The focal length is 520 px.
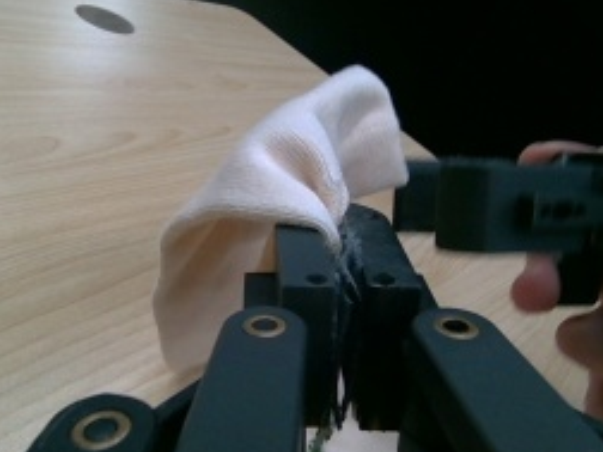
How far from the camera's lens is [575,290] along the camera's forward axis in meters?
0.177

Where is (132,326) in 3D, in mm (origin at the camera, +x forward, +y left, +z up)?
(202, 67, -40)

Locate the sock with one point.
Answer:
(283, 180)

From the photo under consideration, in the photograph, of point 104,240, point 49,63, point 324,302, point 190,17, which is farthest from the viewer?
point 190,17

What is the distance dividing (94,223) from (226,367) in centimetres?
19.4

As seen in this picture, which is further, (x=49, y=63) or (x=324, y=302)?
(x=49, y=63)

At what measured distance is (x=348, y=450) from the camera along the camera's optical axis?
0.656 feet

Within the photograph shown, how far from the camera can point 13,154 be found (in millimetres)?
247

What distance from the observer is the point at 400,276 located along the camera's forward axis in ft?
0.268

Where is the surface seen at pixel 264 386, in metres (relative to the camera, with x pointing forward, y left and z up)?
(0.060, 0.004, -0.019)

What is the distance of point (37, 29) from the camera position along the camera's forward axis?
362 mm

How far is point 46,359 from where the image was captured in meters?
0.173

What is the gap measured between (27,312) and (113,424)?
148mm

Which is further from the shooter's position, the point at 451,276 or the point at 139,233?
the point at 451,276

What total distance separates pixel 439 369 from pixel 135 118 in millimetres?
302

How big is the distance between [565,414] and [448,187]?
0.088 meters

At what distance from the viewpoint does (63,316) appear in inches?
7.46

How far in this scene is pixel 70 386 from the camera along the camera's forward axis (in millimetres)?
170
